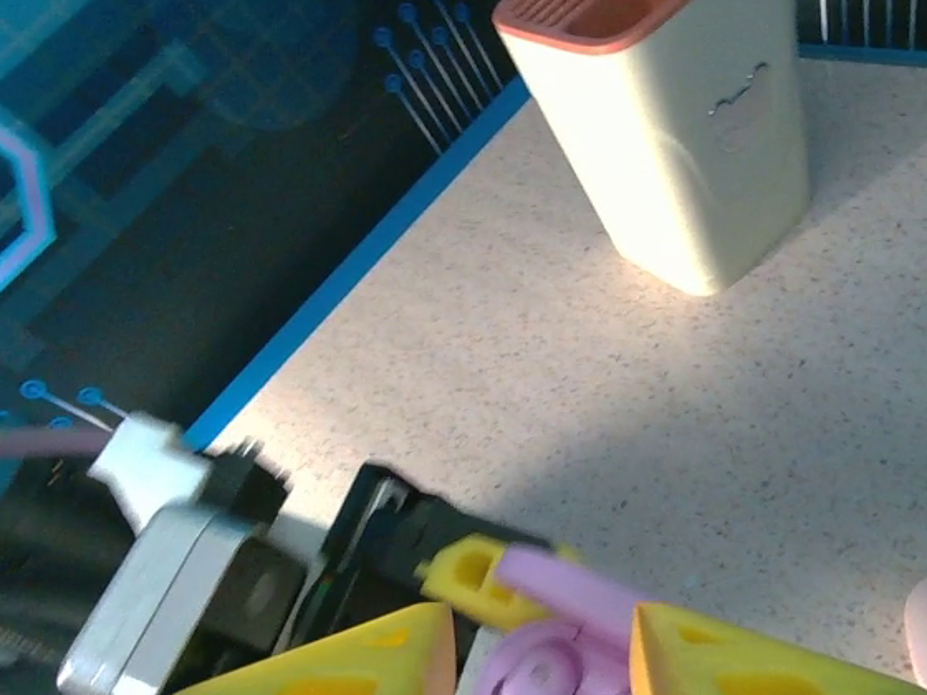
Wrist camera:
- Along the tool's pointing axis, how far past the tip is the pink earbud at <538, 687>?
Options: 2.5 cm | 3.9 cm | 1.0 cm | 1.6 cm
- 3.9 cm
